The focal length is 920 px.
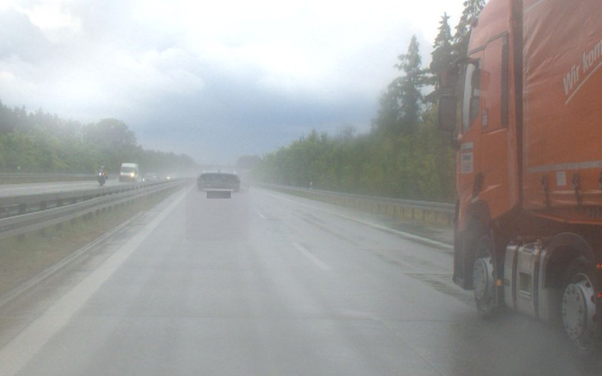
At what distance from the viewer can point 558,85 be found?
25.9 feet

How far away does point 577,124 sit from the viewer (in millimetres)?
7506

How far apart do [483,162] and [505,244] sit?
1082 mm

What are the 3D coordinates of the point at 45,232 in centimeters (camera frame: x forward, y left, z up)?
(1881, 529, -88)

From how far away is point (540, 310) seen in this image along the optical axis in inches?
325

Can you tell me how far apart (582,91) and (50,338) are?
16.8 ft

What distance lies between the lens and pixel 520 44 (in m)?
9.08

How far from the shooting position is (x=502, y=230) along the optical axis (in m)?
9.33

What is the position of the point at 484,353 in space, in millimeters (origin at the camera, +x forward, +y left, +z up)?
(8202, -1594, -1377)

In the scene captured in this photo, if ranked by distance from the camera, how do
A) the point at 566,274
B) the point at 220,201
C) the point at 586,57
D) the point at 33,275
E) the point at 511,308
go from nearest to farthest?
the point at 586,57, the point at 566,274, the point at 511,308, the point at 33,275, the point at 220,201

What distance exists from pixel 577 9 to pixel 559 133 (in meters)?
0.99

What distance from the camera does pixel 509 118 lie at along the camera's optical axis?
918 cm

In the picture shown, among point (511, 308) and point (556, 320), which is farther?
point (511, 308)

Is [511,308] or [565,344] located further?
[511,308]

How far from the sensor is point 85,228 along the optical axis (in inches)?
856

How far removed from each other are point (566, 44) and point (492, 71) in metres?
2.00

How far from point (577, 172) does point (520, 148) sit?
148cm

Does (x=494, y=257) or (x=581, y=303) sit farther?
(x=494, y=257)

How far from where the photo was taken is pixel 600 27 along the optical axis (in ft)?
23.2

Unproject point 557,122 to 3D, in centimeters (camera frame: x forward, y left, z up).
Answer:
(800, -217, 53)

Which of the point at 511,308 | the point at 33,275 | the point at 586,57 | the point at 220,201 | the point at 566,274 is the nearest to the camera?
the point at 586,57

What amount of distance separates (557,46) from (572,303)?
209 cm

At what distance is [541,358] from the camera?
8.08 metres
